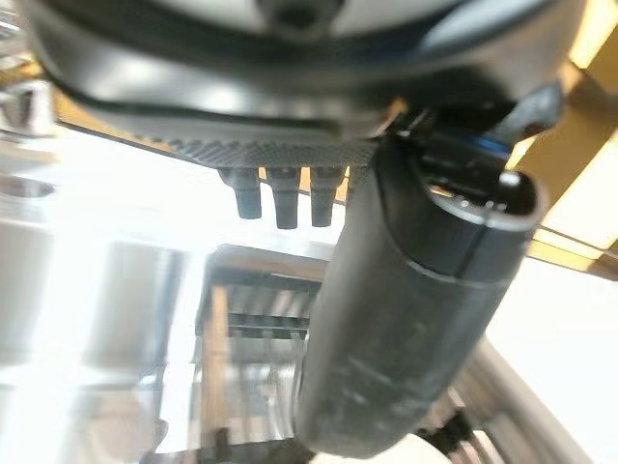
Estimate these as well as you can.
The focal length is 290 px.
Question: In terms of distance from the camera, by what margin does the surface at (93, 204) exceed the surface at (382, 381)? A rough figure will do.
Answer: Approx. 15 cm

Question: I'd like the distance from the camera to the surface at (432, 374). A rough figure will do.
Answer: Approx. 7 cm

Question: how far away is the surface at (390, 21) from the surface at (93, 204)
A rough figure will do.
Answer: Approx. 26 cm

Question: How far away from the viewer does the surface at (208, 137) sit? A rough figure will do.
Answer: Approx. 6 cm

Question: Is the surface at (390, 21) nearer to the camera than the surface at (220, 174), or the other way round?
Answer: The surface at (390, 21)

